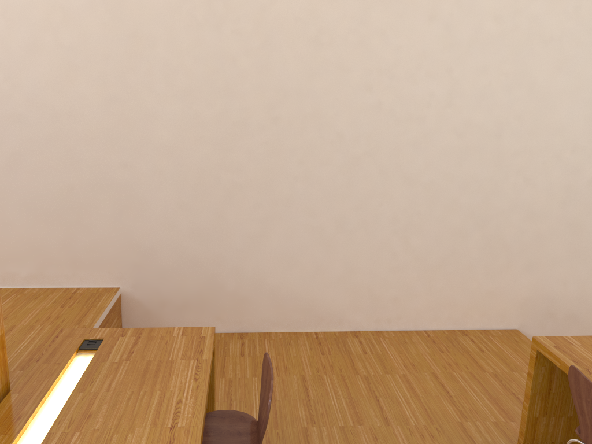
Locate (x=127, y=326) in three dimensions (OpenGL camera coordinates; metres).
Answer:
(-1.28, -0.80, -3.89)

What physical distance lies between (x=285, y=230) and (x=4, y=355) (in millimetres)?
2181

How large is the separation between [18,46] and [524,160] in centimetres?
368

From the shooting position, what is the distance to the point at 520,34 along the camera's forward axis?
12.1ft

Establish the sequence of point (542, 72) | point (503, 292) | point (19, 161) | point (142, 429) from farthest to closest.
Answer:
point (503, 292)
point (542, 72)
point (19, 161)
point (142, 429)

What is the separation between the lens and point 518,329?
4226 mm

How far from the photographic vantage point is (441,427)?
2.86m

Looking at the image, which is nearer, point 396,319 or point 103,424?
point 103,424

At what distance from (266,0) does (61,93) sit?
1529mm

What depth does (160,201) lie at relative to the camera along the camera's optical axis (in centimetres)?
370

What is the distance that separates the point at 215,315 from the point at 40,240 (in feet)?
4.52

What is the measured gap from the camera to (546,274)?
4.14 metres

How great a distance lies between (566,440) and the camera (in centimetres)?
275

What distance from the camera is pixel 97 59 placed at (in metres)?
3.45

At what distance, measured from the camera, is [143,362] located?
2.24 m

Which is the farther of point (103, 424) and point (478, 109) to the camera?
point (478, 109)

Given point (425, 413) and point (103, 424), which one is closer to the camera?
point (103, 424)

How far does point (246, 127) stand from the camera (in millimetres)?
3651

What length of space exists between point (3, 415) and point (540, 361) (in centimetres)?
243

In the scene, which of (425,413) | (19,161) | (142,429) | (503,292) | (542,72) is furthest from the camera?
(503,292)

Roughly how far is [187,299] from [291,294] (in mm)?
792

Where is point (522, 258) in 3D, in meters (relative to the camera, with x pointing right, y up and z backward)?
(1.80, -0.29, -4.09)

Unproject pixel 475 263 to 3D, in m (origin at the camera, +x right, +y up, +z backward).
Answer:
(1.42, -0.33, -4.06)
